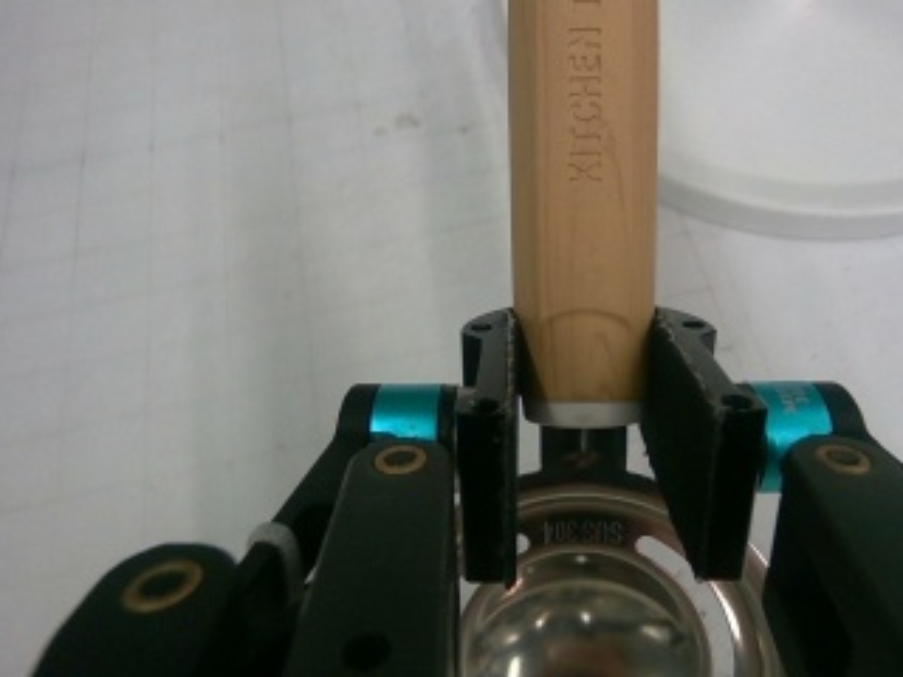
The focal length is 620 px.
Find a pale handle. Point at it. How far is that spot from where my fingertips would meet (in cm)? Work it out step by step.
Where the fingertips would meet: at (567, 373), depth ≈ 11.2 cm
Pale handle: at (582, 40), depth ≈ 9.3 cm
Ahead = object depth - fingertip depth = 9.3 - 11.2 = -1.9 cm
Right of the fingertips ≈ 0.1 cm
Down from the fingertips ≈ -5.2 cm
Total distance = √(ahead² + right² + down²) = √((-1.9)² + 0.1² + (-5.2)²) = 5.5 cm
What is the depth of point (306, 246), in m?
0.193
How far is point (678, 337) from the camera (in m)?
0.092
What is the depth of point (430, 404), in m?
0.081
